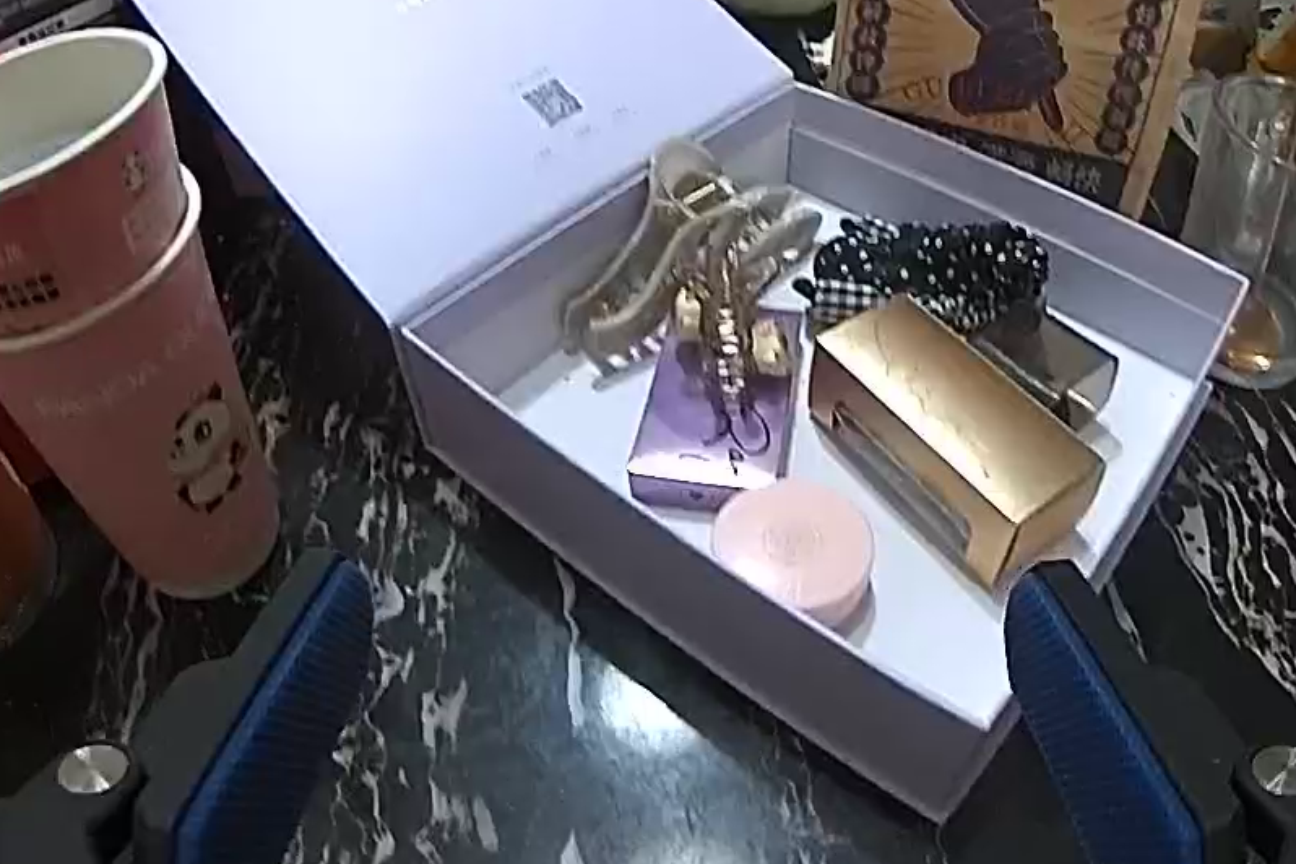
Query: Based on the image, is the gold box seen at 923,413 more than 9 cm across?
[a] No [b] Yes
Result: [a] No
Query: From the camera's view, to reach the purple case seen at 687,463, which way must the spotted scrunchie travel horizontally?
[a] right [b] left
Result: [b] left
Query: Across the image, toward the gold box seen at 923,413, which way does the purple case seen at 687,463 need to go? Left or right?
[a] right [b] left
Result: [a] right
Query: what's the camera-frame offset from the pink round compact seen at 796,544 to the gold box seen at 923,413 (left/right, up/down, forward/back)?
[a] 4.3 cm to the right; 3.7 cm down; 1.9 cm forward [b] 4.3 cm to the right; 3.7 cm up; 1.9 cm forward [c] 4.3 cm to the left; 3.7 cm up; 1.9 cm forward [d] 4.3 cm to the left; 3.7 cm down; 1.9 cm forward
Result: [b] 4.3 cm to the right; 3.7 cm up; 1.9 cm forward
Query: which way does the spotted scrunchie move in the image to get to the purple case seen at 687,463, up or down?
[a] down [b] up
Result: [a] down
